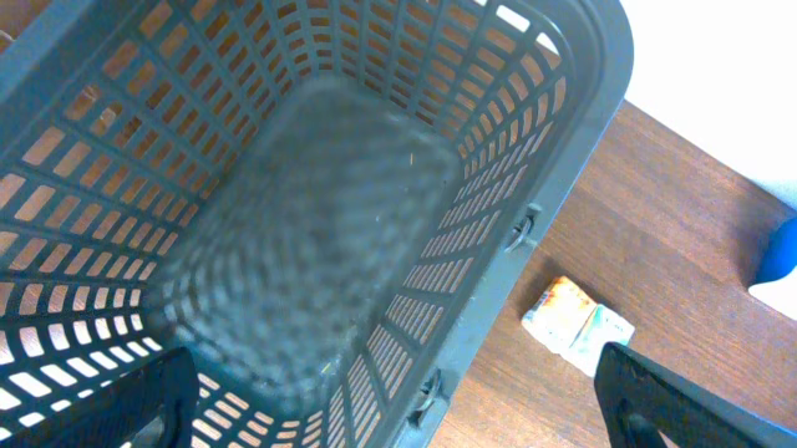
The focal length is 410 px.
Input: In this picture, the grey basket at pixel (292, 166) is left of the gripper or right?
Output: The grey basket at pixel (292, 166)? left.
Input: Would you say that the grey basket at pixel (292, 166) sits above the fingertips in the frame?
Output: Yes.
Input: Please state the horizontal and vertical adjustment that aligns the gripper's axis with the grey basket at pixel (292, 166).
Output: It's 129 mm to the left and 76 mm down.
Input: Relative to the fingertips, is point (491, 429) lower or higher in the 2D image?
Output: Point (491, 429) is lower in the 2D image.
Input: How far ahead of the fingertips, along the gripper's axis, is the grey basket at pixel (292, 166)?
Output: 391 mm.
